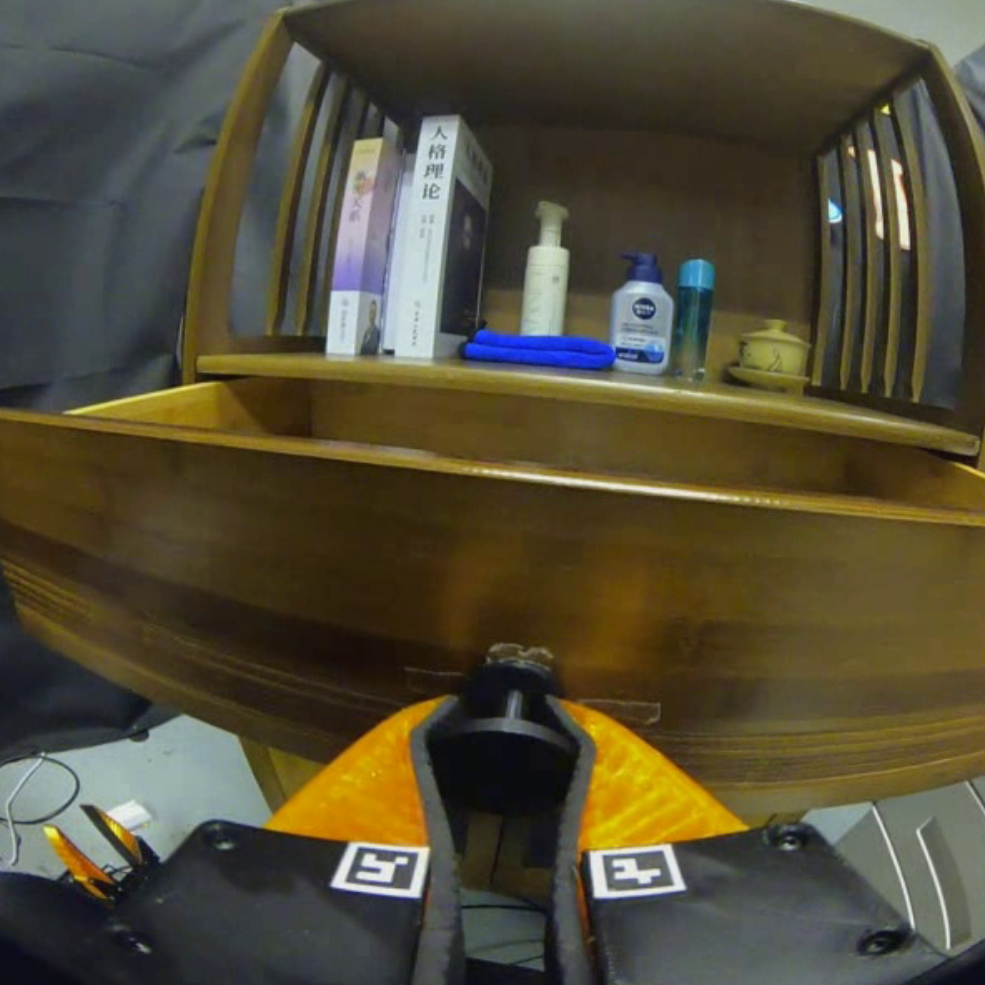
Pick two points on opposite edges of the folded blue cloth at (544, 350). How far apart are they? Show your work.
Actual span ≈ 13.5 cm
Edges: (463, 346), (614, 355)
Span in pixels = √((614 - 463)² + (355 - 346)²) = 151 px
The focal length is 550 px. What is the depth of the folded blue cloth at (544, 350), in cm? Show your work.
Depth = focal length × actual span / span in pixels = 550 × 13.5 / 151 = 49.2 cm
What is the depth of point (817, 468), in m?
0.397
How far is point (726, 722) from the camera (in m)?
0.154
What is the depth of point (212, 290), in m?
0.331
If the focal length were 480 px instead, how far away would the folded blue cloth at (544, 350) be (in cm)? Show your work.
Depth = focal length × actual span / span in pixels = 480 × 13.5 / 151 = 42.9 cm
